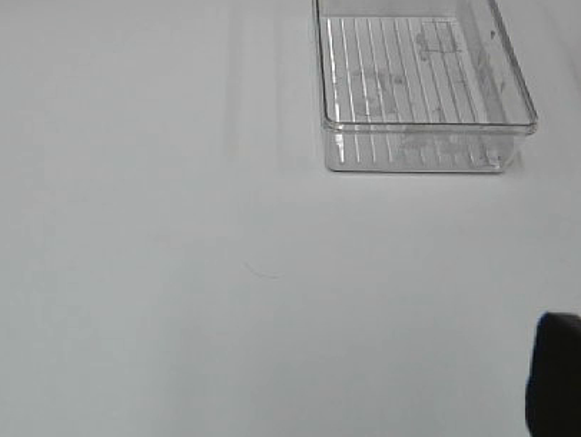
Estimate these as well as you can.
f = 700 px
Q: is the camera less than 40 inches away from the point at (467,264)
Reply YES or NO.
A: YES
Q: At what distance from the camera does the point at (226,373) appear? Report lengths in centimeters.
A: The depth is 38.5 centimeters.
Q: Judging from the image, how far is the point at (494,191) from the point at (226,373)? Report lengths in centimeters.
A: 21.8 centimeters
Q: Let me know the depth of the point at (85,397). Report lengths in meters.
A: It's roughly 0.372 meters from the lens.
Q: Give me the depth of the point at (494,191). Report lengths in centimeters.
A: Depth: 47.8 centimeters.
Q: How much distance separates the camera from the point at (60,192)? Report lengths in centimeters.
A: Approximately 45.6 centimeters.
